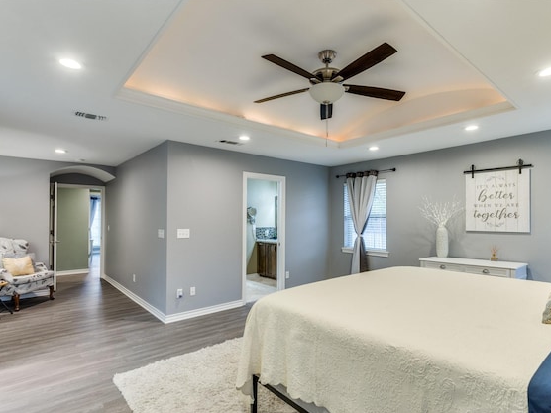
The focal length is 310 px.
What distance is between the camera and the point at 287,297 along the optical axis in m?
2.10

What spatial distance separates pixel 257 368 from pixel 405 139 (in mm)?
3250

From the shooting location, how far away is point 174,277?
4.12 meters

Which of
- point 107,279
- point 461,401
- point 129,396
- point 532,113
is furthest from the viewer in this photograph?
point 107,279

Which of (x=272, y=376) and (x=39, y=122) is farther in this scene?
(x=39, y=122)

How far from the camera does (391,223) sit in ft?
16.4

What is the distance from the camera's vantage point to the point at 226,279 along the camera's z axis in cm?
461

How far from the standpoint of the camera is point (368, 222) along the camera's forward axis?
5.33 m

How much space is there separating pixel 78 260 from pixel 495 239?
858 cm

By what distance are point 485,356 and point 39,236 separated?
6641 millimetres

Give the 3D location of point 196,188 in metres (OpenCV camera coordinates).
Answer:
(-1.09, -0.25, 4.36)

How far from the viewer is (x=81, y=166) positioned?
237 inches

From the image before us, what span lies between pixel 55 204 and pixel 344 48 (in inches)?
249

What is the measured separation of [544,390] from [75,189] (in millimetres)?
8954

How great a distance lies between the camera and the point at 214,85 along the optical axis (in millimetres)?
3054

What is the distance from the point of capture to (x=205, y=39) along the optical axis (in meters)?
2.38

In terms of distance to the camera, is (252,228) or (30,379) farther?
(252,228)

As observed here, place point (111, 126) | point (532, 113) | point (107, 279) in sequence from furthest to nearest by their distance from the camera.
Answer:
point (107, 279), point (111, 126), point (532, 113)

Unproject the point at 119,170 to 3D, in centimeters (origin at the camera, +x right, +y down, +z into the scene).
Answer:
(-300, -69, 609)

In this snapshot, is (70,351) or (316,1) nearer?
(316,1)

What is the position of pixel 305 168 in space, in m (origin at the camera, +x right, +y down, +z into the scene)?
(0.56, -0.69, 5.71)

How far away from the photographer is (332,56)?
2523 millimetres

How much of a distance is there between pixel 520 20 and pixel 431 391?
187 centimetres
